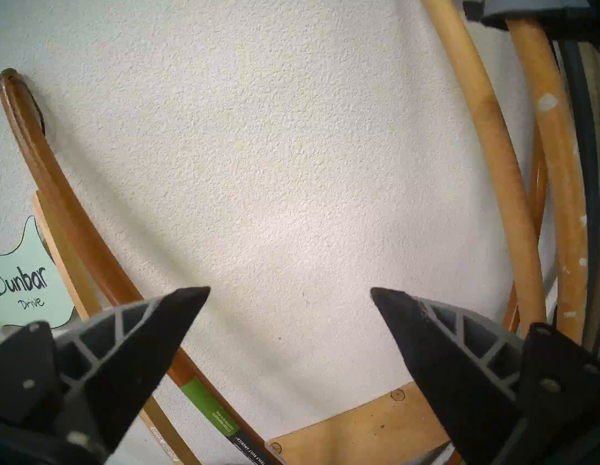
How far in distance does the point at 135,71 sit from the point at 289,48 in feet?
0.58

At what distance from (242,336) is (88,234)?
0.846 ft

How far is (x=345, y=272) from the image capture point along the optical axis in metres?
0.41

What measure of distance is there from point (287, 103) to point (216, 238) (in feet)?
0.63

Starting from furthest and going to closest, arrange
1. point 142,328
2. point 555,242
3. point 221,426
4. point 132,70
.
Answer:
1. point 555,242
2. point 221,426
3. point 132,70
4. point 142,328

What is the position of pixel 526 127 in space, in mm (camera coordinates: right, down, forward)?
(385, -174, 392)

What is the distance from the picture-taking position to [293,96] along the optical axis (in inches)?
12.02

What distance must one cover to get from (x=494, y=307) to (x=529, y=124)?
1.188ft

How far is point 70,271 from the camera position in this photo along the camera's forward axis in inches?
10.25

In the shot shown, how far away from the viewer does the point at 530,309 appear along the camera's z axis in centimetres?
23.2

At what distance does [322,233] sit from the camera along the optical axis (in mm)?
375

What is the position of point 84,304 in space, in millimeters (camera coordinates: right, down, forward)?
(-236, 81, 261)

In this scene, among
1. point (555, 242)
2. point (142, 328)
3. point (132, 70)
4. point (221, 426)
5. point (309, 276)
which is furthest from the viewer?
point (555, 242)

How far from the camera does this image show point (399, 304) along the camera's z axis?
0.10 metres

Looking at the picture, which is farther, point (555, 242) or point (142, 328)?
point (555, 242)

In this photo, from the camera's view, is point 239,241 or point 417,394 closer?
point 239,241

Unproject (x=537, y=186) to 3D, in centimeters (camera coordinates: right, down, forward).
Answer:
(30.0, -5.6, 29.8)

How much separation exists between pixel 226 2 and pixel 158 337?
13.27 inches

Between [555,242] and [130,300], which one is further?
[555,242]

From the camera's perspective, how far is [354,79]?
0.31m

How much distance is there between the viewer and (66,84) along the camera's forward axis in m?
0.24

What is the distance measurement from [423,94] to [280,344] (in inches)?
16.74

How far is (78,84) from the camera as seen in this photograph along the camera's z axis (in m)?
0.24
